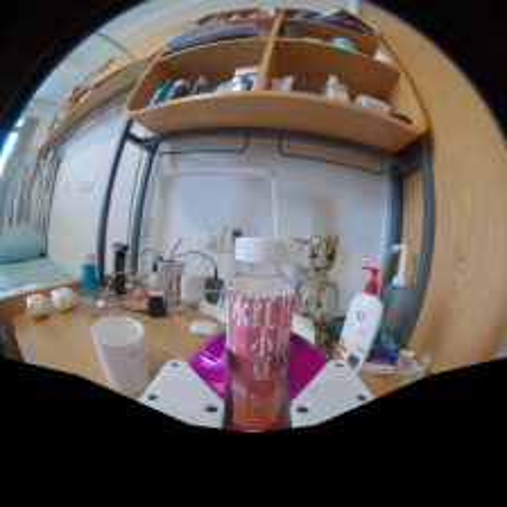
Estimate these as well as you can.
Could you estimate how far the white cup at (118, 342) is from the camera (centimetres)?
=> The camera is 20.7 cm from the white cup at (118, 342).
